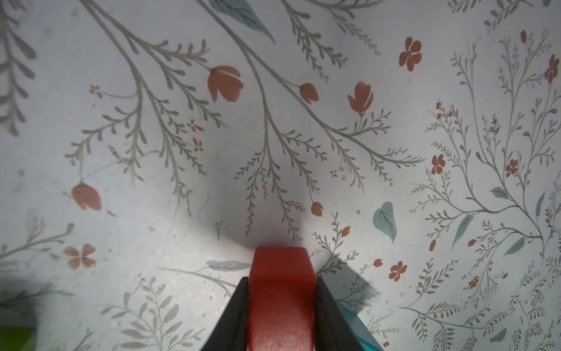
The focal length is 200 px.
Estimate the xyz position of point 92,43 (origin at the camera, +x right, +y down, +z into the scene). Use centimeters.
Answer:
(-7.0, -4.6, 7.3)

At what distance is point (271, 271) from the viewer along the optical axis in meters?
0.086

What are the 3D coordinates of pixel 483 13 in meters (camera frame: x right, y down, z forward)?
(0.129, -0.096, 0.124)

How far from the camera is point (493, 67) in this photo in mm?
137

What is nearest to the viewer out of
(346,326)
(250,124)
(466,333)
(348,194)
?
(346,326)

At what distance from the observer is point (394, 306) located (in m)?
0.162

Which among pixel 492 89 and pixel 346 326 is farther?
pixel 492 89

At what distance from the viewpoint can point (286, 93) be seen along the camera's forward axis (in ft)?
0.324

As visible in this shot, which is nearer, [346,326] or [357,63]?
[346,326]

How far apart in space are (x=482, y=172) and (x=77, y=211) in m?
0.262

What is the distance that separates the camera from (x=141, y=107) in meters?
0.082

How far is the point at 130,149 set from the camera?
0.084 meters

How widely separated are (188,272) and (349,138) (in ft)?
0.370

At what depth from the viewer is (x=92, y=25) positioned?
2.85 inches

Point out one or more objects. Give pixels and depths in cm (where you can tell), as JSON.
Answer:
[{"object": "teal wedge", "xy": [361, 332]}, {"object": "red cube", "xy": [282, 292], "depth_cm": 8.2}]

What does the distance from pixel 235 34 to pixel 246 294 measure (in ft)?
0.345

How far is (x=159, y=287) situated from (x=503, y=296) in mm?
336

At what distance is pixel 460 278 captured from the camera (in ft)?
0.601
